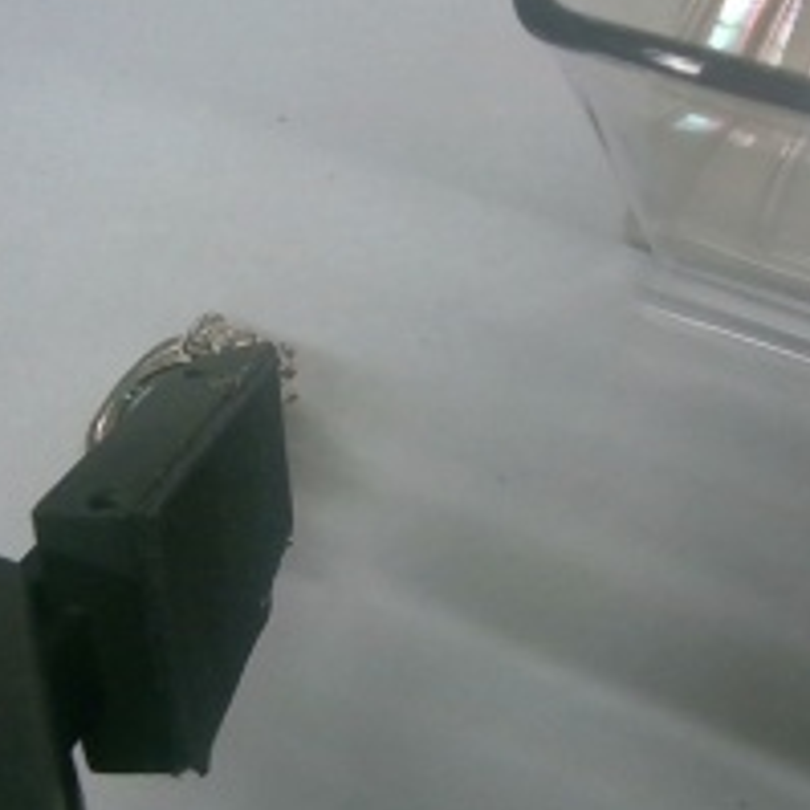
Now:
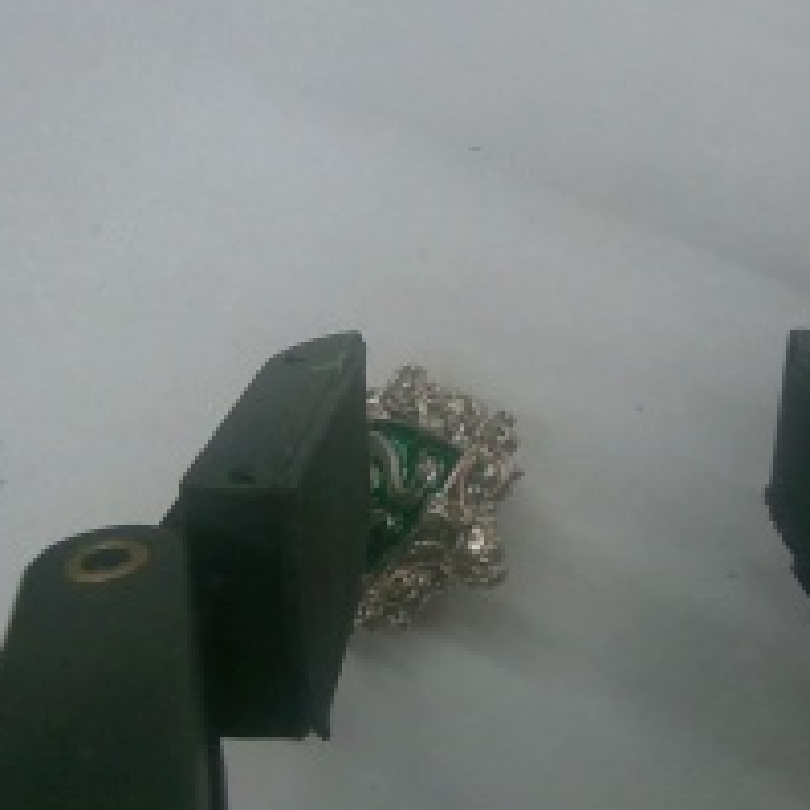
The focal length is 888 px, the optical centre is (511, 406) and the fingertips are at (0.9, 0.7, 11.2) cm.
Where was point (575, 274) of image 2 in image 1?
[370, 226]
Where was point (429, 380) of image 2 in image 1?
[224, 324]
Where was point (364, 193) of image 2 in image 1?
[177, 163]
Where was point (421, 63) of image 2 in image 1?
[232, 41]
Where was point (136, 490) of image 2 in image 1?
out of view
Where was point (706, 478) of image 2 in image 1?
[481, 397]
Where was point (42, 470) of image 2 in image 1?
out of view
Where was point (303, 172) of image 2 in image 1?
[120, 148]
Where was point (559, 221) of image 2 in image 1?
[357, 179]
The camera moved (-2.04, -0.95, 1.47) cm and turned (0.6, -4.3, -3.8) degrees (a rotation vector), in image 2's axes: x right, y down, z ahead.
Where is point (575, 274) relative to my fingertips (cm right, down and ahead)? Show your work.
Same point in image 1: (370, 226)
Lens distortion: small
With the camera's turn undone = (370, 226) rotated by (-0.6, 4.3, 3.8) degrees = (450, 230)
Disparity in x = 450 − 575 = -125 px
Pixels from centre = 450 − 511 = -61 px
Depth = (focal length × move right − pixels from centre × move ahead) / disparity = (888 × (-2.04) − (-61) × 1.47) / (-125) = (-1811.52 − (-89.67)) / (-125) = -1721.85 / (-125) = 13.8 cm
Right of the camera = (x − centre x) × depth / focal length = (575 − 511) × 13.8 / 888 = 1.0 cm
Down from the camera = (y − centre y) × depth / focal length = (274 − 406) × 13.8 / 888 = -2.1 cm
Offset = (right, down, depth) − fingertips = (1.0, -2.1, 13.8) − (0.9, 0.7, 11.2) = (0.1, -2.8, 2.6) cm
Between the fingers? no
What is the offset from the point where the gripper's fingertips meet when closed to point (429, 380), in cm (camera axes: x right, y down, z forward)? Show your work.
Same point in image 1: (224, 324)
Lens distortion: small
With the camera's turn undone = (224, 324) rotated by (-0.6, 4.3, 3.8) degrees = (302, 319)
Disparity in x = 302 − 429 = -127 px
Pixels from centre = 302 − 511 = -209 px
Depth = (focal length × move right − pixels from centre × move ahead) / disparity = (888 × (-2.04) − (-209) × 1.47) / (-127) = (-1811.52 − (-307.23)) / (-127) = -1504.29 / (-127) = 11.8 cm
Right of the camera = (x − centre x) × depth / focal length = (429 − 511) × 11.8 / 888 = -1.1 cm
Down from the camera = (y − centre y) × depth / focal length = (380 − 406) × 11.8 / 888 = -0.3 cm
Offset = (right, down, depth) − fingertips = (-1.1, -0.3, 11.8) − (0.9, 0.7, 11.2) = (-2.0, -1.0, 0.6) cm
Between the fingers? maybe
